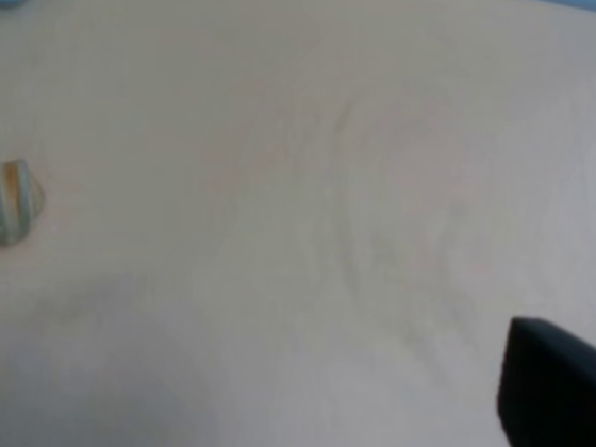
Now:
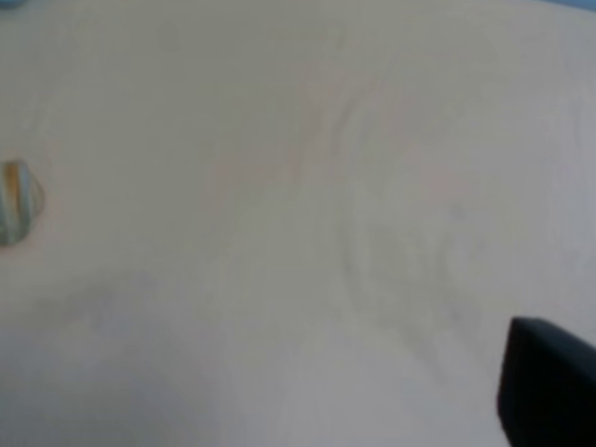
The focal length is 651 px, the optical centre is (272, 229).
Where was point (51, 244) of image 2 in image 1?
[51, 244]
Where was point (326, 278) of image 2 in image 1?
[326, 278]
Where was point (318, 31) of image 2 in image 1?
[318, 31]
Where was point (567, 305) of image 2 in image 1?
[567, 306]
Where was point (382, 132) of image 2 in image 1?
[382, 132]
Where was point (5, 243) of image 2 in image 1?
[5, 243]
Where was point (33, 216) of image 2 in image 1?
[33, 216]
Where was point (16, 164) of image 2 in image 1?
[16, 164]
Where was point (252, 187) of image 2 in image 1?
[252, 188]
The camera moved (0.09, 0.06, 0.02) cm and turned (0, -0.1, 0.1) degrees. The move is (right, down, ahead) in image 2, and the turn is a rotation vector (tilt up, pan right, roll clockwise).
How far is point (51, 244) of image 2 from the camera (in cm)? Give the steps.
In image 1: (51, 244)
Lens distortion: small
Without the rotation = (51, 244) rotated by (0, 0.1, -0.1) degrees = (52, 244)
Shift in x = 52 - 51 = 1 px, too small to triangulate
Depth by eye: about 43.0 cm
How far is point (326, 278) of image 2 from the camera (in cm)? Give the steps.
In image 1: (326, 278)
Lens distortion: small
Without the rotation = (326, 278) rotated by (0, 0.1, -0.1) degrees = (327, 278)
Shift in x = 327 - 326 = 1 px, too small to triangulate
Depth by eye: about 42.4 cm
